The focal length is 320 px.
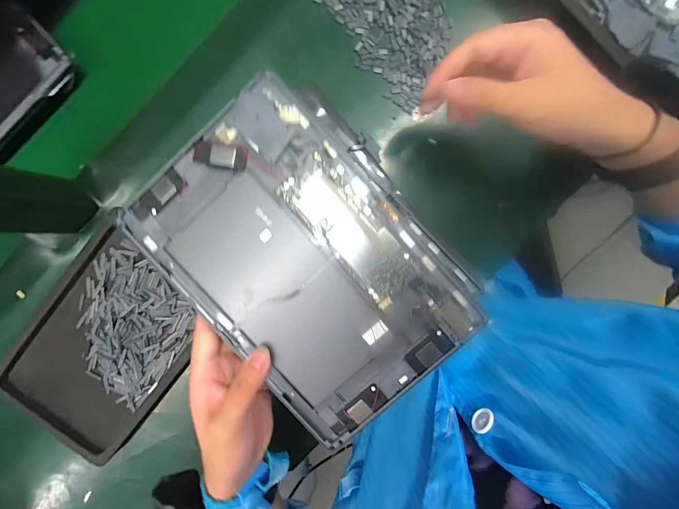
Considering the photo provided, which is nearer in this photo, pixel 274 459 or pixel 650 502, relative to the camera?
pixel 650 502

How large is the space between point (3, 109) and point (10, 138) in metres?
0.035

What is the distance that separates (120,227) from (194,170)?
0.073 m

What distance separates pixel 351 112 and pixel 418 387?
288mm

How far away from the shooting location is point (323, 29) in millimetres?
332

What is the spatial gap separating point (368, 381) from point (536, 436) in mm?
119

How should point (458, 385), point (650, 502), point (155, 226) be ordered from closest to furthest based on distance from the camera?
point (650, 502), point (155, 226), point (458, 385)

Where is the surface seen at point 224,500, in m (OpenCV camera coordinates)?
(-0.089, 0.190, 0.248)

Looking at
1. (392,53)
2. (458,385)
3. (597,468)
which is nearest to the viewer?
(597,468)

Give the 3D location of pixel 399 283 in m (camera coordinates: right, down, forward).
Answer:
(0.047, 0.023, 0.252)

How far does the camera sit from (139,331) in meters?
0.342

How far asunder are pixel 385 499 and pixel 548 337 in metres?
0.184

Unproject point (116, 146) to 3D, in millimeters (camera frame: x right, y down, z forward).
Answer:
(-234, -113, 337)

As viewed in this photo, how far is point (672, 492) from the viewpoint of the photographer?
0.156 meters

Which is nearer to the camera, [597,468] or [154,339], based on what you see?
[597,468]

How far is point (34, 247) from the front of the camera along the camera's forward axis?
36.0 centimetres

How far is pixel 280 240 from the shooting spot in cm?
25.4

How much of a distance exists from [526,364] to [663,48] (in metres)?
0.349

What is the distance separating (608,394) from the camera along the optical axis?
0.685 feet

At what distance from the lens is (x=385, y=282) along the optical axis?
0.824ft

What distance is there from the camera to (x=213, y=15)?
0.353 meters

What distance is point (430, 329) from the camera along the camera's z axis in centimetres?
25.3

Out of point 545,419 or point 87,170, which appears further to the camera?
point 87,170
